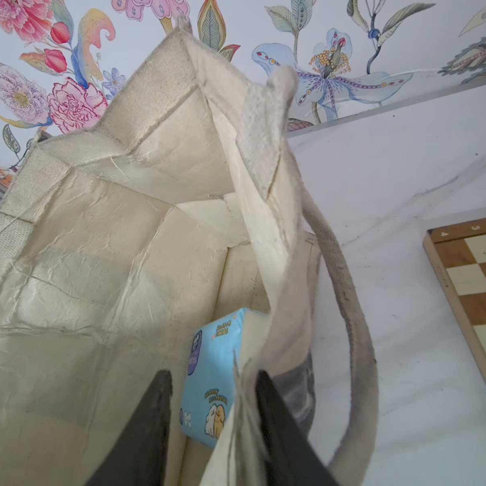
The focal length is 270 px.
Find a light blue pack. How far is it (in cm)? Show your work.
Position in the image: (208, 390)
Edge pixels: (190, 436), (233, 312)
Span in pixels = sqrt((233 - 190)^2 + (436 - 312)^2) = 131 px
Actual span ≈ 11.5 cm
Distance = focal length * actual span / span in pixels = 270 * 11.5 / 131 = 23.7 cm
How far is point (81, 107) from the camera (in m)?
0.55
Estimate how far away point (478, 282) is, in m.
0.25
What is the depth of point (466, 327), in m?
0.25
